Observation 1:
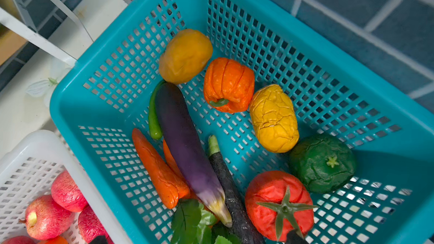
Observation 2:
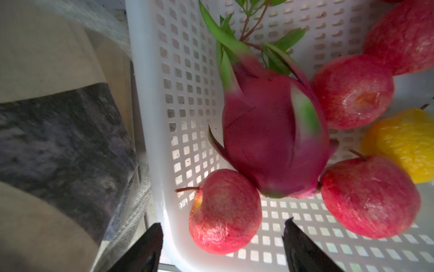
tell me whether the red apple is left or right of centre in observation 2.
right
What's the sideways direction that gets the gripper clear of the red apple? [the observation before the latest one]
right
